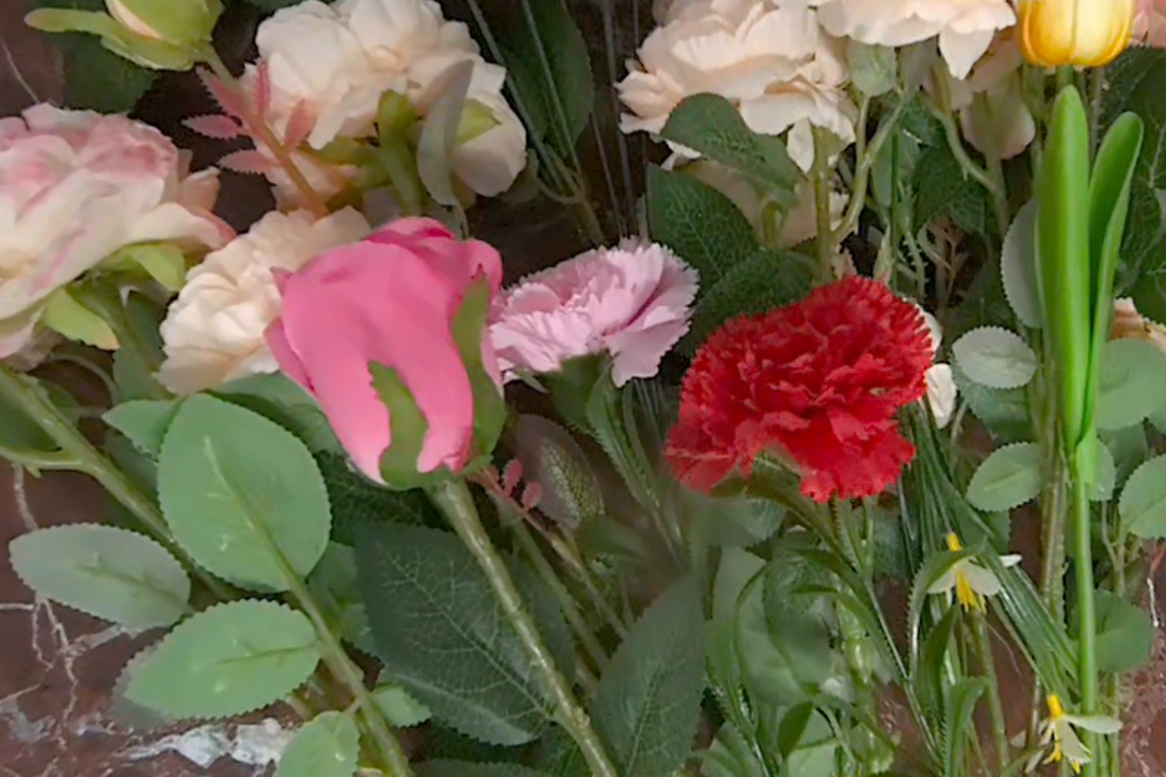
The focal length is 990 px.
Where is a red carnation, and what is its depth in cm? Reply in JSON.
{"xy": [807, 376], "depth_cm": 24.5}
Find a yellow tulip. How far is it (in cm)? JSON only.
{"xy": [1082, 14], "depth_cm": 27.2}
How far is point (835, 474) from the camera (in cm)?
24.0
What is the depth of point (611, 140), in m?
0.355
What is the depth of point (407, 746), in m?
0.277
